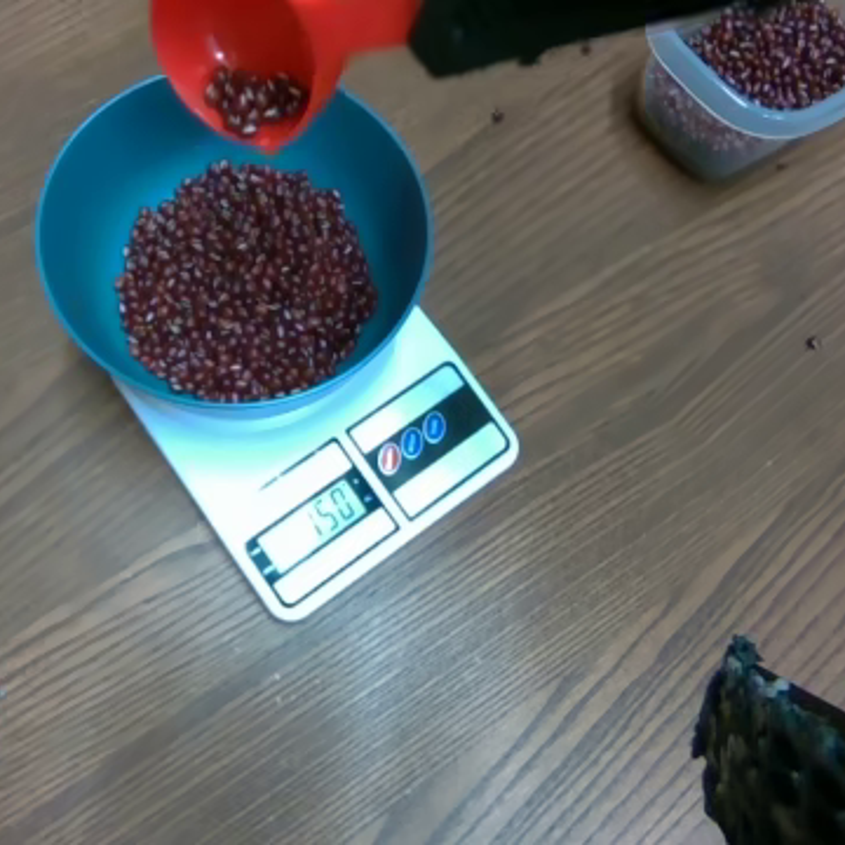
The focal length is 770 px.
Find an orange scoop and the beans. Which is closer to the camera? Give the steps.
Orange scoop: at (334, 36), depth ≈ 21.8 cm
Beans: at (245, 280), depth ≈ 36.7 cm
Depths: 21.8 < 36.7
Closer to the camera: orange scoop
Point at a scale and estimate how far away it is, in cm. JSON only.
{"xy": [210, 480], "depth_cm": 37.1}
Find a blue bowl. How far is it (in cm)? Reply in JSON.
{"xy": [76, 259], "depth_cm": 34.2}
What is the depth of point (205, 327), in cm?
36.2
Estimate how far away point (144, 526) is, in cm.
38.2
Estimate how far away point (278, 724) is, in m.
0.358
